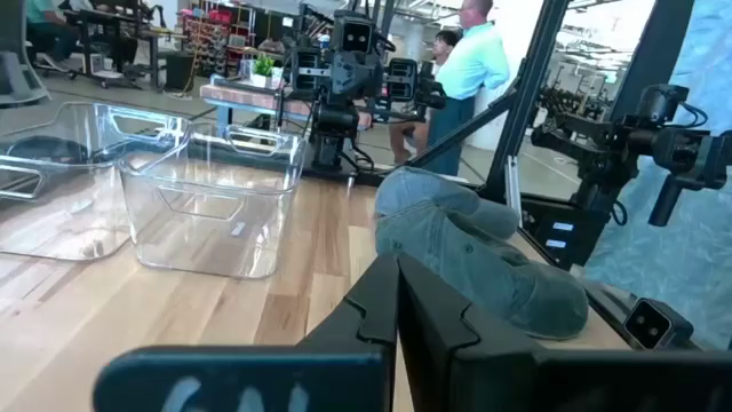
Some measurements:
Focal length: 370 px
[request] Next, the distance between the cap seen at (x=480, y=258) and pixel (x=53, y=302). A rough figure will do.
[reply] ~38 centimeters.
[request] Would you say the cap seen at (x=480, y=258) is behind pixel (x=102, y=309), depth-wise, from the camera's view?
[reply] Yes.
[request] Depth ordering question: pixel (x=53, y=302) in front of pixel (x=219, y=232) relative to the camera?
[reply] Yes.
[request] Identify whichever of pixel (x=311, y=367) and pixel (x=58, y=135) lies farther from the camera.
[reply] Pixel (x=58, y=135).
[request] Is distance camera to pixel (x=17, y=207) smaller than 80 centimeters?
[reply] Yes.
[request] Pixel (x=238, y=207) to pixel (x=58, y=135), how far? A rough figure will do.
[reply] ~37 centimeters.
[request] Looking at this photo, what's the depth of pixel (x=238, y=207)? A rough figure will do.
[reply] ~37 centimeters.
